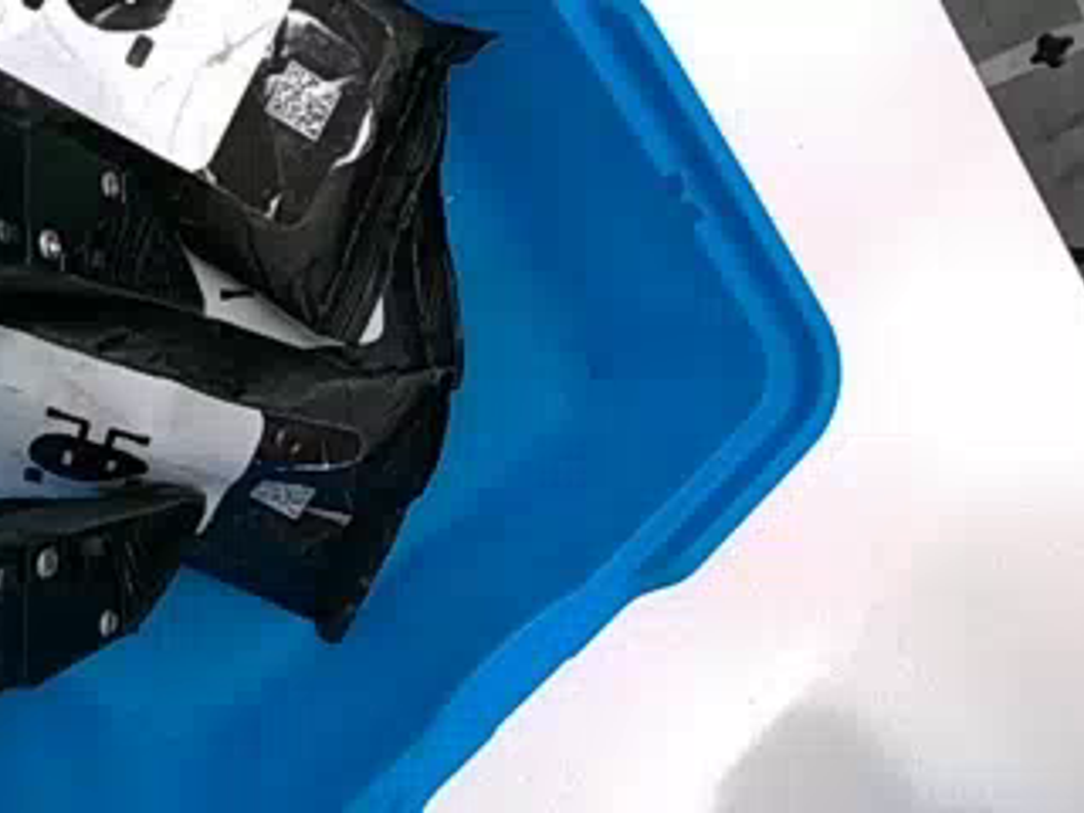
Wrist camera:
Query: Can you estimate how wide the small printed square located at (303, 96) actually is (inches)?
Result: About 0.6 in, judging by the image.
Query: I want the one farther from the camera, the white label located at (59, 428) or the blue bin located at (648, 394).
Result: The blue bin is further away.
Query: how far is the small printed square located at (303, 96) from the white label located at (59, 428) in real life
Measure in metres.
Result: Roughly 0.094 m.
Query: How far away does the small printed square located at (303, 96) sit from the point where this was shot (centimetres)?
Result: Looks like 17.2 cm.
